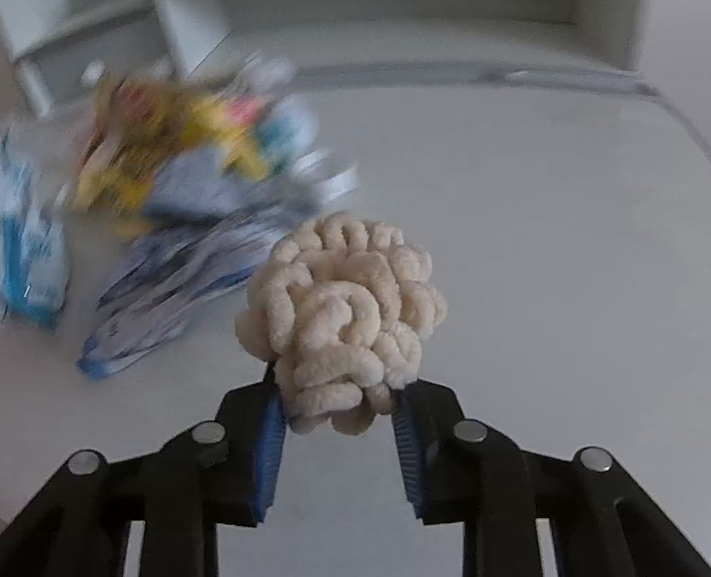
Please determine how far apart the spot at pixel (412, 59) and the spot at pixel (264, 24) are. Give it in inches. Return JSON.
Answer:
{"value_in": 9.6}
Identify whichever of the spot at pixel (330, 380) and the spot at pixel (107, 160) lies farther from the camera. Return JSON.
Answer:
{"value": "spot at pixel (107, 160)"}
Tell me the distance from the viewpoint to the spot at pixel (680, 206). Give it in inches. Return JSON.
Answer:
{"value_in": 8.3}
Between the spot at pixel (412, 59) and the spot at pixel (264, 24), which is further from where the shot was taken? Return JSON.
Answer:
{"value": "spot at pixel (264, 24)"}
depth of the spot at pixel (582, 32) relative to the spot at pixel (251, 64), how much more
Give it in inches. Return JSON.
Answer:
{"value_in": 2.6}
